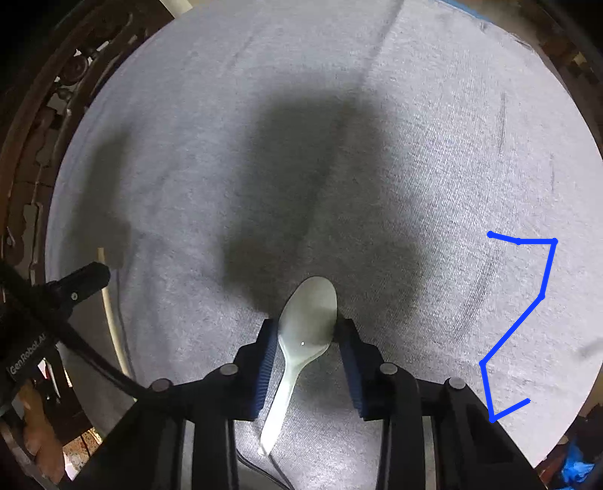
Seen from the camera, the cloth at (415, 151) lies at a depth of eleven centimetres.
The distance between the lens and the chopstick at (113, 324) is fourteen centimetres.
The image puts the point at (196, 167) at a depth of thirteen centimetres.
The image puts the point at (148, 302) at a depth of thirteen centimetres.
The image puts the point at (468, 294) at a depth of eleven centimetres.
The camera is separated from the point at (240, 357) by nine centimetres.
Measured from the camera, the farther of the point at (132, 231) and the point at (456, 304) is the point at (132, 231).
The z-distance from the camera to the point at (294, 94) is twelve centimetres.
